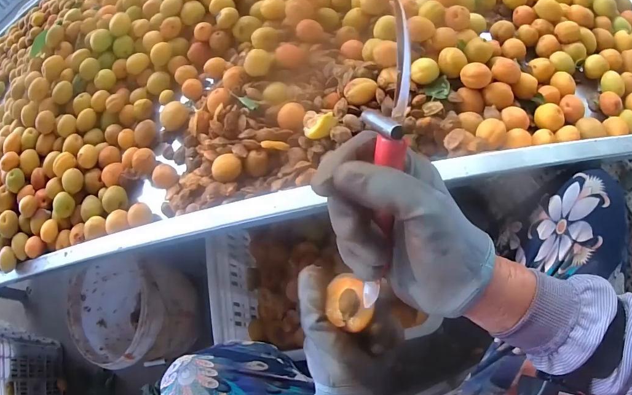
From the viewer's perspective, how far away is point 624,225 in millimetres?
311

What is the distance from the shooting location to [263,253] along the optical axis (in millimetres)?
693

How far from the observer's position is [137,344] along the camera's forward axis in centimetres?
64.0

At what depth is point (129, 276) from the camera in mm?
906

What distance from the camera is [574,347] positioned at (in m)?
0.195

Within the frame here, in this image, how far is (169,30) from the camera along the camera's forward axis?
1.845 ft

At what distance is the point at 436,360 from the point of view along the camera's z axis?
69.6 centimetres

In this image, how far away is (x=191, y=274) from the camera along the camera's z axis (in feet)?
2.513

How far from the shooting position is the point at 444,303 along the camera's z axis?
207mm
